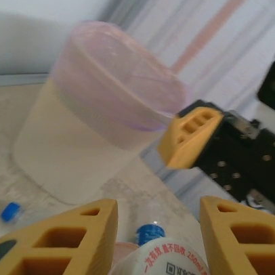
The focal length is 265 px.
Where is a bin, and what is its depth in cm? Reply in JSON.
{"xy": [69, 153], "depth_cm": 47.6}
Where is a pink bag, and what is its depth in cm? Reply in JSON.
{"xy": [119, 85], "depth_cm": 39.4}
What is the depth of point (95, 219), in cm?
7.3
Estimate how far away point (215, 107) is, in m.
0.228
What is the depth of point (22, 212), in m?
0.468
